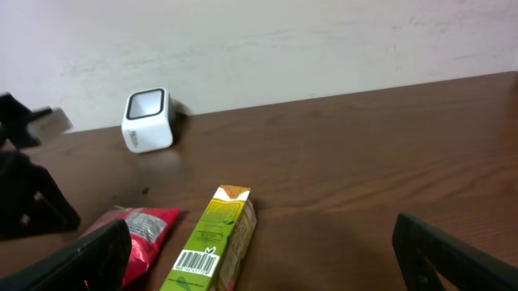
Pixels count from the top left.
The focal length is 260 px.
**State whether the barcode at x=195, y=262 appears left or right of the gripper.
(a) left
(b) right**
(a) left

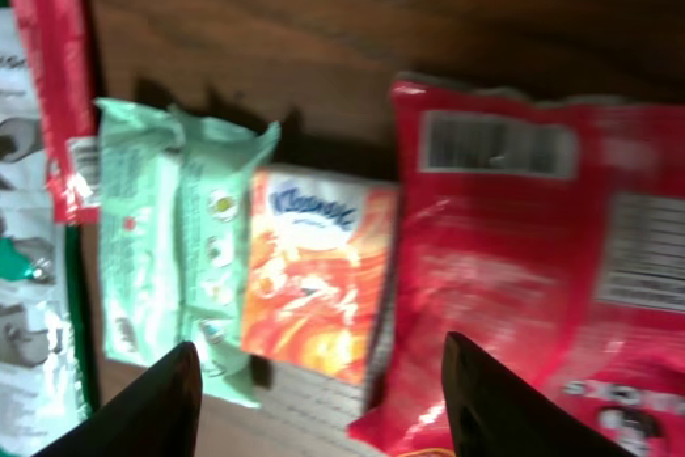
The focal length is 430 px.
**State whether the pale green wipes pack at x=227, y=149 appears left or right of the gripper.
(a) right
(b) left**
(b) left

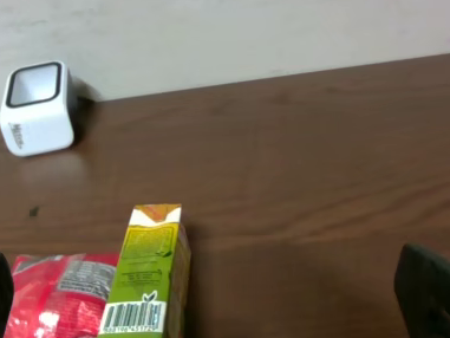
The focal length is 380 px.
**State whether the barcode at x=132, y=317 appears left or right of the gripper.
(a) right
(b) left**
(b) left

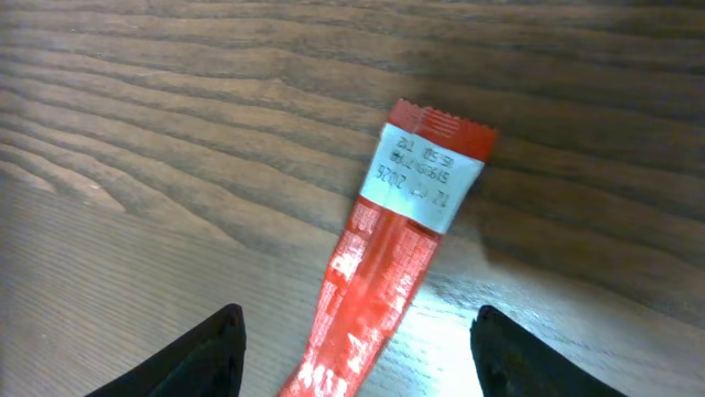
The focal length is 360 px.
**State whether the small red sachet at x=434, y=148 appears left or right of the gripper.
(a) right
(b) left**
(a) right

